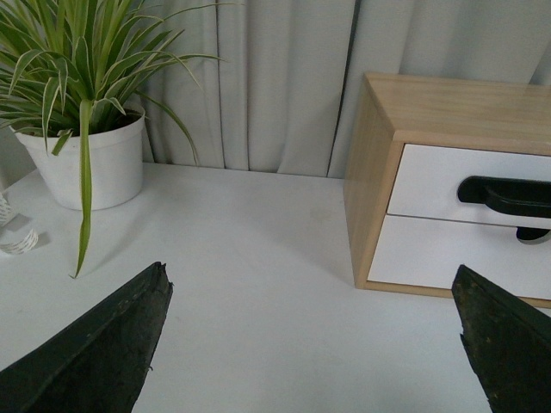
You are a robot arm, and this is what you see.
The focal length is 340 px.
**Question:** Compute the depth of the white pot at [114, 170] in camera coordinates.
**Answer:** 52.1cm.

**Question:** What is the direct line distance between point [223, 290] and the white pot at [114, 170]?
**Answer:** 25.9cm.

**Question:** From the camera, how far is point [97, 42]?
**Answer:** 43.6cm.

**Question:** What's the depth to point [244, 181]?
**Answer:** 65.6cm.

